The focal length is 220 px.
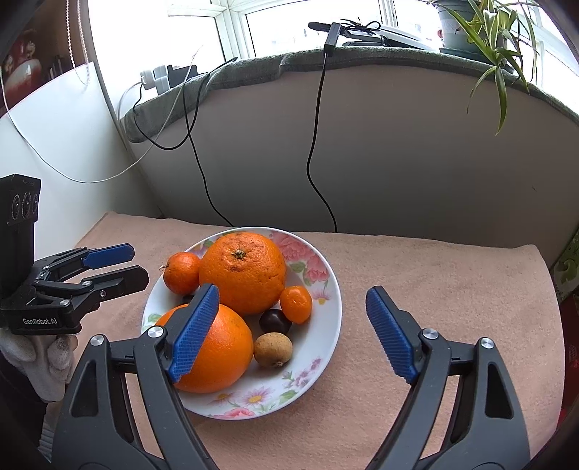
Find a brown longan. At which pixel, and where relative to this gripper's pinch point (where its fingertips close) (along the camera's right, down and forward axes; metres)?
(272, 349), offset (-0.013, 0.043, 0.003)

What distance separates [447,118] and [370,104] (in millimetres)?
114

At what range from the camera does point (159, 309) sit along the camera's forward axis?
178 mm

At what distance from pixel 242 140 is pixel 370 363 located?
34.8cm

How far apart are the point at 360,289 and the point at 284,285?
70 mm

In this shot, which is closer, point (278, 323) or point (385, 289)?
point (278, 323)

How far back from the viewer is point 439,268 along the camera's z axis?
17.9cm

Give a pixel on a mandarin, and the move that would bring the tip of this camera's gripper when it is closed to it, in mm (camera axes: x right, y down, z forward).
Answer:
(180, 272), offset (-95, 1, 43)

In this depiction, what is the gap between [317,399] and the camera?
0.411 ft

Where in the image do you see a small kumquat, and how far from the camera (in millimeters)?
[296,303], 154 millimeters

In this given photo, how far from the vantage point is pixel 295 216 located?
1.390 ft

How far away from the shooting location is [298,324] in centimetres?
16.3

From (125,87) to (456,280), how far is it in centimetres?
76.2

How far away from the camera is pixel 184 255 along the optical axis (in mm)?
184

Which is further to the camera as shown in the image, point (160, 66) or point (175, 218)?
point (175, 218)

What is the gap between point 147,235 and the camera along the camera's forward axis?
0.31 metres

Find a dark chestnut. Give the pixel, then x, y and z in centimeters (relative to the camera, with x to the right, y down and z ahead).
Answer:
(274, 321), at (-1.2, 6.9, 15.6)

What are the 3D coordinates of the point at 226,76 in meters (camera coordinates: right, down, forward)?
(-0.096, -0.229, 0.269)

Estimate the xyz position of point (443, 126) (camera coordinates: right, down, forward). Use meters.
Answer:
(0.211, -0.141, 0.232)

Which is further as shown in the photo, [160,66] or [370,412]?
[160,66]

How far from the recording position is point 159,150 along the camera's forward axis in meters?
0.41
